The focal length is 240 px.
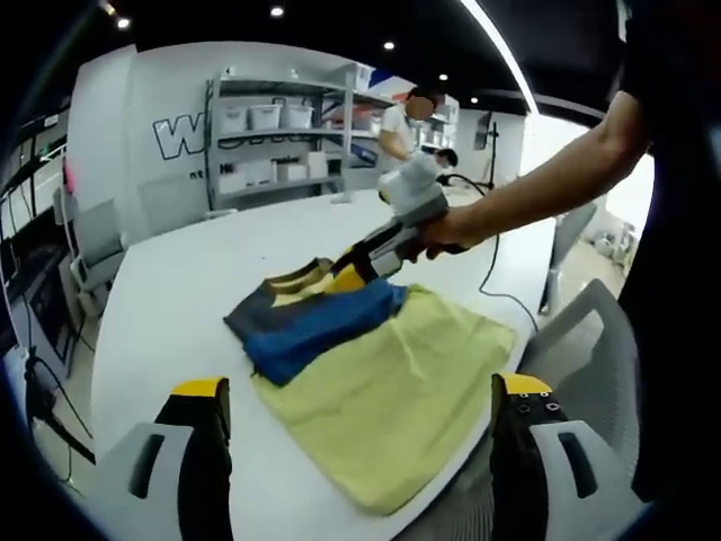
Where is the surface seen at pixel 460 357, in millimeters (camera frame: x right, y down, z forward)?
(140, 129, 317)

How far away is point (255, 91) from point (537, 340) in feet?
9.913

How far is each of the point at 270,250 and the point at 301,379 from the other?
44.1 centimetres

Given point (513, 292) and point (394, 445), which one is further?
point (513, 292)

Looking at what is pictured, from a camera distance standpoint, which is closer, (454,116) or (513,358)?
(513,358)

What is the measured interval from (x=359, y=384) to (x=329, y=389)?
0.038 meters

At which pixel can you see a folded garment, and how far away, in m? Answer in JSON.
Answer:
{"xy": [304, 315], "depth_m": 0.381}

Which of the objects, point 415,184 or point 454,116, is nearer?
point 415,184

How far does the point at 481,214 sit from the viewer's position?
0.268 metres

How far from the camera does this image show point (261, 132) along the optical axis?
1766 millimetres

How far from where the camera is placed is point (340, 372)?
0.291 m

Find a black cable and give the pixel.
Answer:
[496, 250]

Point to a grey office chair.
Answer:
(575, 362)

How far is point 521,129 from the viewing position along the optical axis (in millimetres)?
4029

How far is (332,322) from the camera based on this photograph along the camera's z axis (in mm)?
369

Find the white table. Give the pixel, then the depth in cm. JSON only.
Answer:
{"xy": [180, 281], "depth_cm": 46.2}

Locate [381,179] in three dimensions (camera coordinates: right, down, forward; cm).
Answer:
(2.0, -11.1, 27.9)

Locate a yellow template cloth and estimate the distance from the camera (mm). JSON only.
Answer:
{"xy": [393, 396], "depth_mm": 261}

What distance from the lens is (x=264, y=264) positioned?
1.824 ft

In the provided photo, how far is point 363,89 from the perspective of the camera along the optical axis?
7.982ft

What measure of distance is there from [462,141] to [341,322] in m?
5.836

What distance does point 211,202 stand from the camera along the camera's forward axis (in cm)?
216.7
